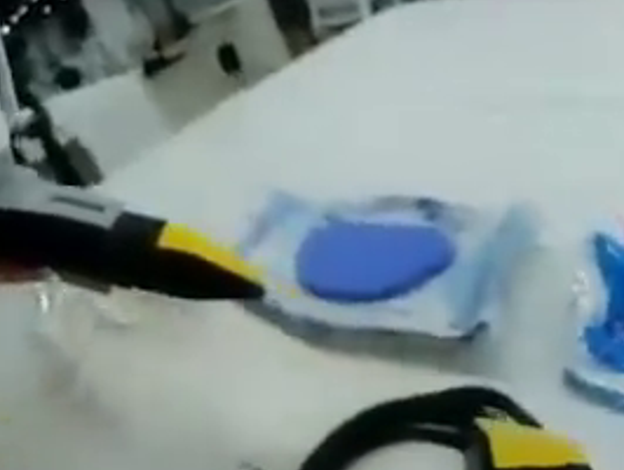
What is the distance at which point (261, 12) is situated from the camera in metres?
4.255

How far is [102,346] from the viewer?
0.331 m

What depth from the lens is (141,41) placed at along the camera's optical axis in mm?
4834

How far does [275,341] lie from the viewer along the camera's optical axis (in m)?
0.286

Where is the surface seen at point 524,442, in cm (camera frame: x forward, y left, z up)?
(9.3, -4.7, -4.4)

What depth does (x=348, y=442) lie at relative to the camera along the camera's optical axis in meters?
0.202

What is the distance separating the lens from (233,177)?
528mm

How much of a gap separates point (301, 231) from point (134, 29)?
5235 mm

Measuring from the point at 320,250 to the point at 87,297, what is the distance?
16.9cm

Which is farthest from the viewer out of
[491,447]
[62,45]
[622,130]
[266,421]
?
[62,45]

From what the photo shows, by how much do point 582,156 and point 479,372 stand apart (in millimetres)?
207

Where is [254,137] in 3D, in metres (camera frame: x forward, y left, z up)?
(0.619, 0.071, 0.123)

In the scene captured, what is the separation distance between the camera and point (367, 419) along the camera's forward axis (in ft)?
0.691

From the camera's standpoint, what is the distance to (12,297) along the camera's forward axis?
1.501ft

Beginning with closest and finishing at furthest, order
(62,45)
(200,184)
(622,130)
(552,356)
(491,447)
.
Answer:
(491,447), (552,356), (622,130), (200,184), (62,45)

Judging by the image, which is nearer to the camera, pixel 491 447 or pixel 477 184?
pixel 491 447

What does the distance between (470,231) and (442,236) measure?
0.71 inches

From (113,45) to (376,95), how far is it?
4.985 metres

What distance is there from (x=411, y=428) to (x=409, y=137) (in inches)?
12.45

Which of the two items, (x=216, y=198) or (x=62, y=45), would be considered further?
(x=62, y=45)

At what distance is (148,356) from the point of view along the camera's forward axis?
12.10 inches

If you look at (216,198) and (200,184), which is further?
(200,184)

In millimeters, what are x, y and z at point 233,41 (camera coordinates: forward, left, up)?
(4741, 748, 1962)
